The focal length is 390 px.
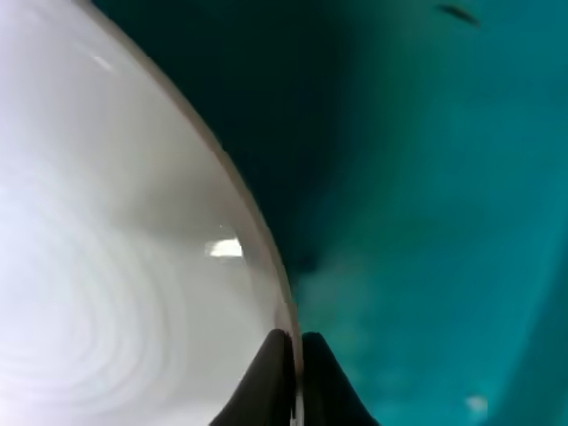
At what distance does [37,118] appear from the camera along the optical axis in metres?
0.09

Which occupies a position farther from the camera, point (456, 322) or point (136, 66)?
point (456, 322)

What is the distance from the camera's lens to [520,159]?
0.301ft

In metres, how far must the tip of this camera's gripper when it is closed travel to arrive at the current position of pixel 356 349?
0.03

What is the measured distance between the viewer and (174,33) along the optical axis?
8.1cm

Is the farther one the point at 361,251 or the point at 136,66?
the point at 361,251

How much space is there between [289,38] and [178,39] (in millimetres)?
24

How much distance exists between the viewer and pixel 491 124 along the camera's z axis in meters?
0.09

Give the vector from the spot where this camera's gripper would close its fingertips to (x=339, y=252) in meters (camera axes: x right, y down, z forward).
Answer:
(0.013, -0.024, 0.011)

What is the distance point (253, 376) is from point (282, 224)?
1.68 inches

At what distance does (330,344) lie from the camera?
120 mm

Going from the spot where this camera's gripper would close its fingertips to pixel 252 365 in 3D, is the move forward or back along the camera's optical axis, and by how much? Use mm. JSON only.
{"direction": "back", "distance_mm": 21}

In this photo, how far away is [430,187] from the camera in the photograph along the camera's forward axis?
96mm

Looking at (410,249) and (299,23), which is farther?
(410,249)

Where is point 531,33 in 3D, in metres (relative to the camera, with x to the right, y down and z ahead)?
(0.053, -0.038, 0.079)

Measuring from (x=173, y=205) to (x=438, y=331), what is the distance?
0.09m

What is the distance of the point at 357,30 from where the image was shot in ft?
0.26

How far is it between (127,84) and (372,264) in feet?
0.25

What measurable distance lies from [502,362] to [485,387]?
0.038 feet

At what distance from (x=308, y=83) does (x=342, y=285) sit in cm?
5.7

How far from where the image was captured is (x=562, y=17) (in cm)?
7.7

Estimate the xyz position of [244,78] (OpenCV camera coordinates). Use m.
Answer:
(-0.009, -0.030, 0.086)

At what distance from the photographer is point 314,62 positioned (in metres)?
0.08

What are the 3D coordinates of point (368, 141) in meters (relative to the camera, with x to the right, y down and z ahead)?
(0.020, -0.017, 0.091)

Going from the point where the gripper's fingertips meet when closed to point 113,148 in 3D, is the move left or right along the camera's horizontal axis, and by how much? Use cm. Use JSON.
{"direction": "left", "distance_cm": 4.2}
